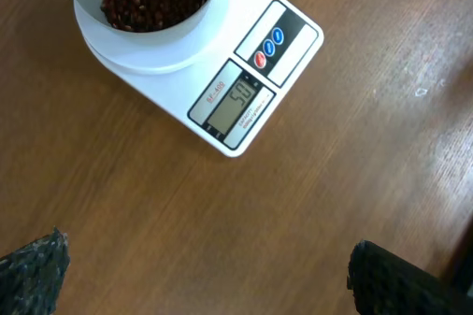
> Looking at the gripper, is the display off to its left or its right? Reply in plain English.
For the display, it's right.
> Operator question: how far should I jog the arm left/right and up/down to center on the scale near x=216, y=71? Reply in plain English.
Adjust 0.3 cm right and 1.2 cm up.
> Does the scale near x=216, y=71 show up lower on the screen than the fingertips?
No.
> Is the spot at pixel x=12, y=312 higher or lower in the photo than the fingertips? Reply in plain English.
The spot at pixel x=12, y=312 is lower in the photo.
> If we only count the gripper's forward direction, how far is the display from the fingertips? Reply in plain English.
20.4 cm forward.
